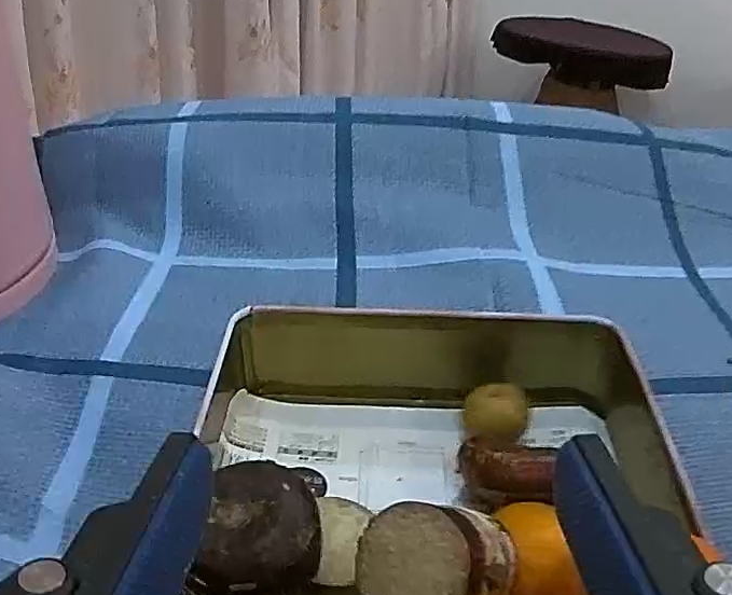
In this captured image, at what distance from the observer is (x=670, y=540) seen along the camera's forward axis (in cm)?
8.6

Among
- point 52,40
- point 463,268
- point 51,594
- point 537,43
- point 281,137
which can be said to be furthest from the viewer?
point 537,43

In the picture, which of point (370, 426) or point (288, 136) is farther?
point (288, 136)

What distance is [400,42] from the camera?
2050mm

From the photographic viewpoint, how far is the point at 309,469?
0.24 metres

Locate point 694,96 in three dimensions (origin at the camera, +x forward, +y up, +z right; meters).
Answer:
(2.262, 0.772, 1.273)

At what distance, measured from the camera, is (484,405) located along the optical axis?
9.51 inches

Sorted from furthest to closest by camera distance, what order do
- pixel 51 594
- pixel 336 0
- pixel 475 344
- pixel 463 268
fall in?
pixel 336 0, pixel 463 268, pixel 475 344, pixel 51 594

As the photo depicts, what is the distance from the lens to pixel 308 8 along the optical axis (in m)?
1.53

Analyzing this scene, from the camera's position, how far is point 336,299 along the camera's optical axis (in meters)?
0.34

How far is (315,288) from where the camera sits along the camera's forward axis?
0.35m

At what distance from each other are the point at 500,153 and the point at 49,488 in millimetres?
315

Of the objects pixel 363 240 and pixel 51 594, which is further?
pixel 363 240

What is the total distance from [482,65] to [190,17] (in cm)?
152.2

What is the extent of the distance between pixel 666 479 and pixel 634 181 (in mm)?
261

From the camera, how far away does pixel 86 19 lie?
103.5 centimetres

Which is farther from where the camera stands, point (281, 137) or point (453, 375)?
point (281, 137)

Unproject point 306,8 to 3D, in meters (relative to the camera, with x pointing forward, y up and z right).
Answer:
(1.519, 0.710, -0.148)

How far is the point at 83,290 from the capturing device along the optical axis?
32.8cm

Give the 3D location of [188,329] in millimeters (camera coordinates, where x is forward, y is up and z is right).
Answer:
(310, -16, -85)

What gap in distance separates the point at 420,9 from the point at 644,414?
210.7 centimetres

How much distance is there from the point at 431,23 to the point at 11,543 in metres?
2.21

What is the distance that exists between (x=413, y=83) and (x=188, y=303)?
2.01 meters
